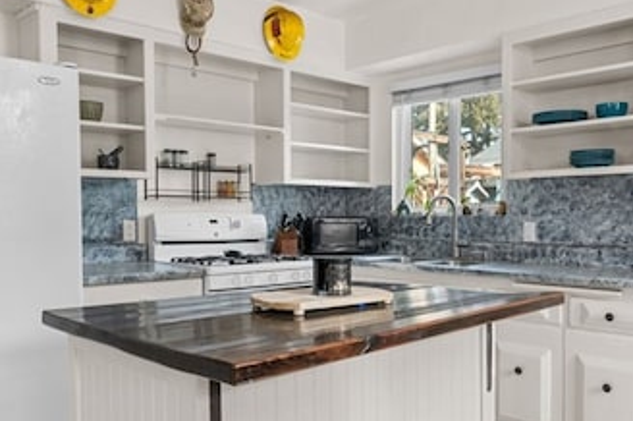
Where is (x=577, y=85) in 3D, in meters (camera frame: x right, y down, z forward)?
(1.42, -0.67, 3.39)

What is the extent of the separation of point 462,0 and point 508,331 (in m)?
1.88

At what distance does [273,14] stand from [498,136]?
160 cm

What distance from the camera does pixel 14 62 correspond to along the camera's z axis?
8.07 feet

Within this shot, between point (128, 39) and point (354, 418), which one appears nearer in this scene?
point (354, 418)

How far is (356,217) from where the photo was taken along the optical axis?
187 inches

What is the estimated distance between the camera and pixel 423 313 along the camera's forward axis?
4.93 feet

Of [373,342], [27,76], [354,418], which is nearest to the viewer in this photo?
[373,342]

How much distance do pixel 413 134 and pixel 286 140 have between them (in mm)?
1033

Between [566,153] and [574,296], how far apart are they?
1057 millimetres

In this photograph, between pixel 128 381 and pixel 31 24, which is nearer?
pixel 128 381

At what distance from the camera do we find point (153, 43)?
11.4ft

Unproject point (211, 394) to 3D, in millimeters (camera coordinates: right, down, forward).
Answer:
(-202, 359, 1237)

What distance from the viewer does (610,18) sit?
2.97 m

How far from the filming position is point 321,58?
4240 mm

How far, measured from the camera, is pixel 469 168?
13.8 ft

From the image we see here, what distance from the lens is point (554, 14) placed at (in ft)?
10.4

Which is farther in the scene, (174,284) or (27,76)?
(174,284)

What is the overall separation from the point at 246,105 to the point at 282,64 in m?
0.39

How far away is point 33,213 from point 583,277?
227 centimetres

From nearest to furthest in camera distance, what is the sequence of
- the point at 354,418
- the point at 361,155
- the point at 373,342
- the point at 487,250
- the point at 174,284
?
the point at 373,342 < the point at 354,418 < the point at 174,284 < the point at 487,250 < the point at 361,155

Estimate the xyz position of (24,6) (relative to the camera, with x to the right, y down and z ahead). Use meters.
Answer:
(-1.36, -0.95, 3.11)

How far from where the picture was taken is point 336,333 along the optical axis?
1283 mm
